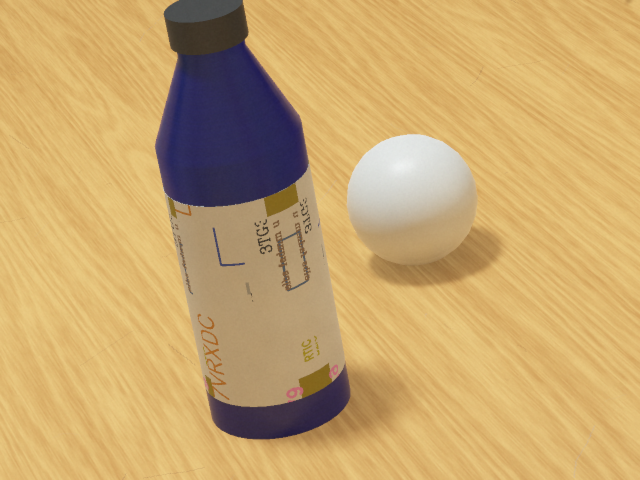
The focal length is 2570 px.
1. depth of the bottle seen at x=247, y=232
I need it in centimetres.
96.7
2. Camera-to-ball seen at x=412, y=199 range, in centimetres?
108.6
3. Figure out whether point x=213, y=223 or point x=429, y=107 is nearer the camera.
point x=213, y=223
